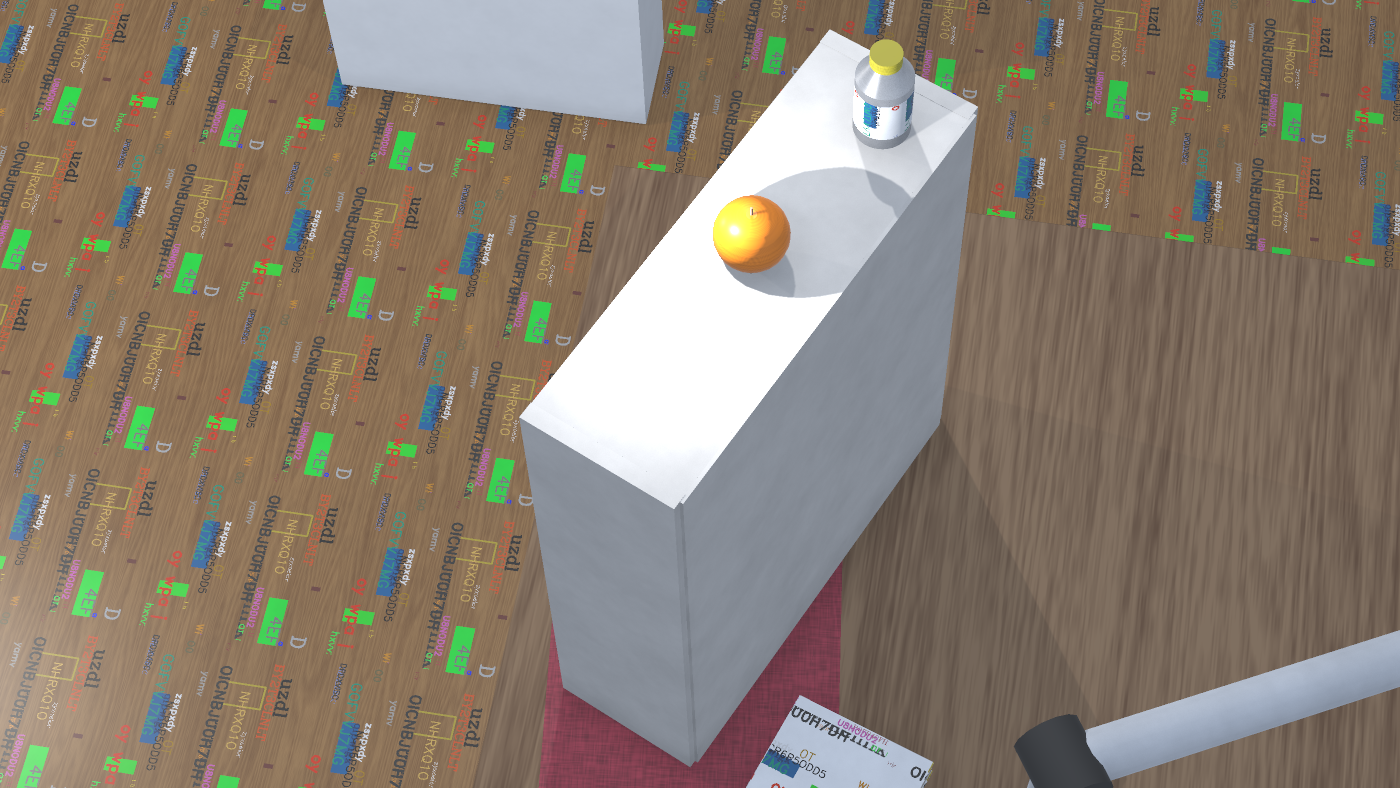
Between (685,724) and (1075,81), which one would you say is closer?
(685,724)

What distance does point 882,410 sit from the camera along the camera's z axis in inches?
107.89

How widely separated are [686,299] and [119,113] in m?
2.050

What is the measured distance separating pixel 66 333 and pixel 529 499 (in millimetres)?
756

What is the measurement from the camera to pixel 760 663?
2832 millimetres

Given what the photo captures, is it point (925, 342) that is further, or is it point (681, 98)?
point (681, 98)

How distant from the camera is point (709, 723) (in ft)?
9.087

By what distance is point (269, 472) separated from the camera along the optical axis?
388.5cm

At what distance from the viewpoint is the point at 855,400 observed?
2625mm

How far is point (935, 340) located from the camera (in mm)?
2787

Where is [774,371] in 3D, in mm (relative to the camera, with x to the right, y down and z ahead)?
(65, -20, 2355)

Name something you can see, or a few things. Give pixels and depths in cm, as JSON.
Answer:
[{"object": "bottle", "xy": [883, 96], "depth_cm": 240.0}]

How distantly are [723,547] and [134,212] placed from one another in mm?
1907

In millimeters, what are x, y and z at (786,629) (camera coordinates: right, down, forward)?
(92, 250, 2858)

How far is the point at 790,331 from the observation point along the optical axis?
2375 millimetres

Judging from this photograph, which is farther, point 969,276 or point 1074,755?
point 969,276

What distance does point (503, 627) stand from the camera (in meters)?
3.757

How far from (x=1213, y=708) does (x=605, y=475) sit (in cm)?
55.7
